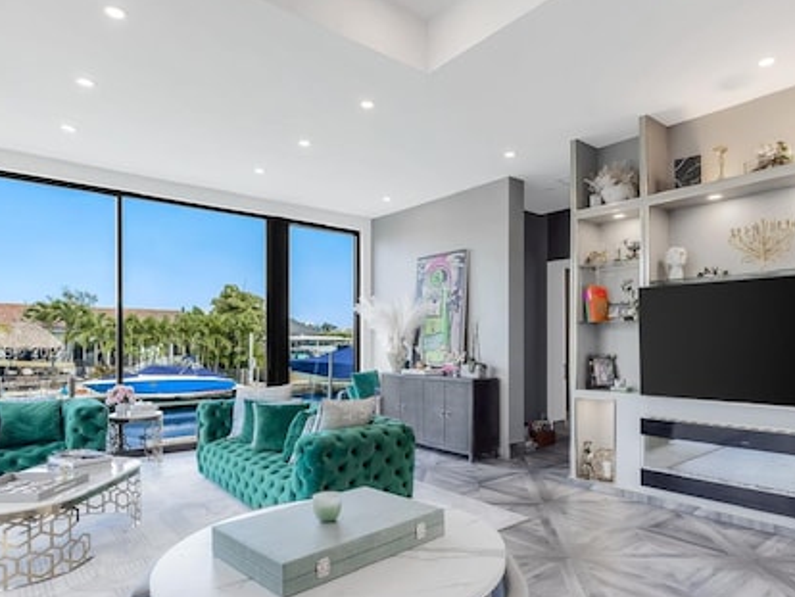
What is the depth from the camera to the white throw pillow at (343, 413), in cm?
333.0
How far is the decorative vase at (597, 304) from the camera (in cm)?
452.7
